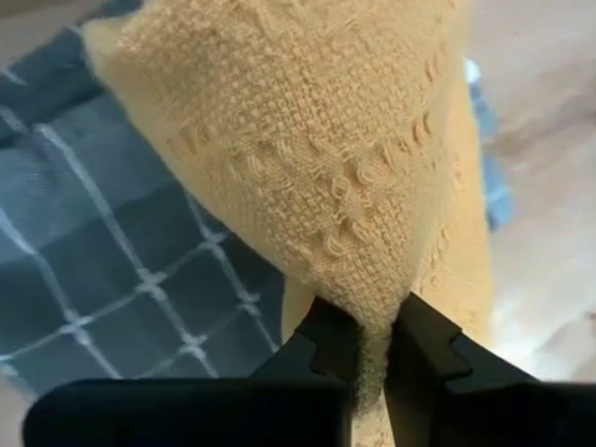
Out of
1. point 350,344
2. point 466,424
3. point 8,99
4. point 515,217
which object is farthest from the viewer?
point 515,217

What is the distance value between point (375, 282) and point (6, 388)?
169 mm

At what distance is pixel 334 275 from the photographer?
85 millimetres

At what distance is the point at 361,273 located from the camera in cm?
8.6

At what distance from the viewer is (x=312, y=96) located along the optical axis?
8.4 centimetres

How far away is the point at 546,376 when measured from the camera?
30.2 cm

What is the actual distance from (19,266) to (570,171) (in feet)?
1.108

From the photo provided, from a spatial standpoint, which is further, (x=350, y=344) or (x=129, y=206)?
(x=129, y=206)

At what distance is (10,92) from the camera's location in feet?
0.524

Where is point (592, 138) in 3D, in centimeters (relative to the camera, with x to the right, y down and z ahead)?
(22.1, -6.4, 28.9)

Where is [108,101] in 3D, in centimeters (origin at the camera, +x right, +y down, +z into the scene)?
(-7.8, -5.1, 16.9)

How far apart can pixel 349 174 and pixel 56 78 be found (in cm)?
14.0

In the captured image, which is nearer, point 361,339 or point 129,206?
point 361,339

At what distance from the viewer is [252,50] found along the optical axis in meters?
0.083

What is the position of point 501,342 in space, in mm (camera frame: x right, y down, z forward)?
(145, 85, 279)

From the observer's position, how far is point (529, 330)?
28.8cm

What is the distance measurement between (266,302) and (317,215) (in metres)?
0.125

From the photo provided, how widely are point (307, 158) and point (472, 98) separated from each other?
0.203 meters

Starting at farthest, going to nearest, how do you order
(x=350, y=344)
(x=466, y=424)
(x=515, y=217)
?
(x=515, y=217) → (x=350, y=344) → (x=466, y=424)

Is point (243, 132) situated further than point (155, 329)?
No

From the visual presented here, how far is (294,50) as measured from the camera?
8.3 centimetres

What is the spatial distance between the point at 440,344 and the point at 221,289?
0.142m

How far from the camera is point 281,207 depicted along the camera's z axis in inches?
3.37
